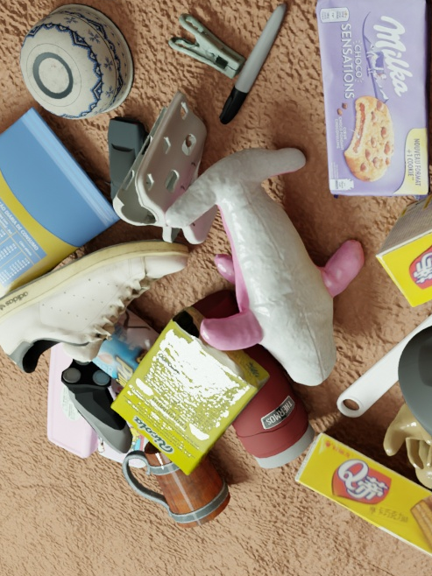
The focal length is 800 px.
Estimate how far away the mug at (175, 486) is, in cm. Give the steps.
Edge pixels: (131, 451), (216, 516)
Actual span across the view ≈ 14.0 cm
Span in the image = √((216 - 131)² + (516 - 451)²) = 107 px
Distance from the camera = focal length × actual span / span in the image = 800 × 14.0 / 107 = 104.7 cm
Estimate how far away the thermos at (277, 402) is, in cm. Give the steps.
Edge pixels: (201, 298), (293, 460)
Actual span across the view ≈ 21.5 cm
Span in the image = √((293 - 201)² + (460 - 298)²) = 186 px
Distance from the camera = focal length × actual span / span in the image = 800 × 21.5 / 186 = 92.5 cm
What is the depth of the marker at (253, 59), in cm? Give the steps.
Edge pixels: (284, 3), (223, 124)
Actual span across the view ≈ 12.8 cm
Span in the image = √((284 - 223)² + (124 - 3)²) = 136 px
Distance from the camera = focal length × actual span / span in the image = 800 × 12.8 / 136 = 75.3 cm
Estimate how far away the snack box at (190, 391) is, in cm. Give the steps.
Edge pixels: (243, 351), (160, 450)
Actual span across the view ≈ 14.1 cm
Span in the image = √((243 - 160)² + (450 - 351)²) = 129 px
Distance from the camera = focal length × actual span / span in the image = 800 × 14.1 / 129 = 87.4 cm
